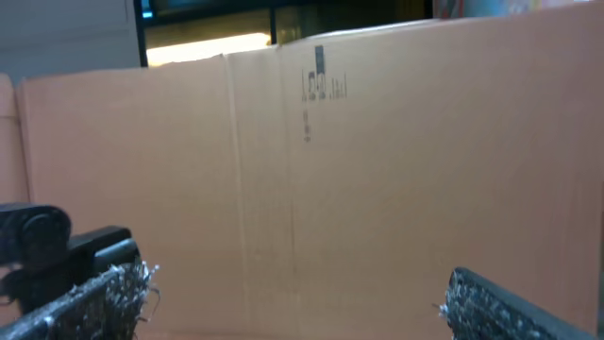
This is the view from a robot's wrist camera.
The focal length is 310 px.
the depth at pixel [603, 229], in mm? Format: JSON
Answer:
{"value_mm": 630}
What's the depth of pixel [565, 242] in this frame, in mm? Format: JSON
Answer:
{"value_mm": 648}
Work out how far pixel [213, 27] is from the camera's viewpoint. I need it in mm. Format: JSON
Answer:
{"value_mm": 2760}
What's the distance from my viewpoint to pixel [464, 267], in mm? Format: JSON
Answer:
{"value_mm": 699}
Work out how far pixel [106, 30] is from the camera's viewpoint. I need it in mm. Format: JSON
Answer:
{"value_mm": 2662}
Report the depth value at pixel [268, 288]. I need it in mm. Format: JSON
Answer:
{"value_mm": 812}
